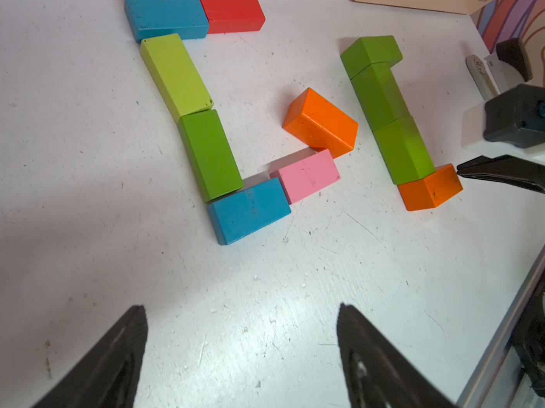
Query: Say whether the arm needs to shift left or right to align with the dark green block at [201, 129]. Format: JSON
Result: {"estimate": "left"}
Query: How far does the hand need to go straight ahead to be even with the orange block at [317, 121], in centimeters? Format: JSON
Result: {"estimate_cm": 15.3}
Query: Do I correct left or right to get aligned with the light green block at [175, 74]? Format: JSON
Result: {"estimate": "left"}
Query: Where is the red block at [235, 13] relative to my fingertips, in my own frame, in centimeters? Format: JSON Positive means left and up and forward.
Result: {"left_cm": 0.4, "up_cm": 10.2, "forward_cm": 20.4}
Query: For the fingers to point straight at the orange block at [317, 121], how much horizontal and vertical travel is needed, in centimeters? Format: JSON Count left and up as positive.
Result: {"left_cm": -6.6, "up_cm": 2.5}
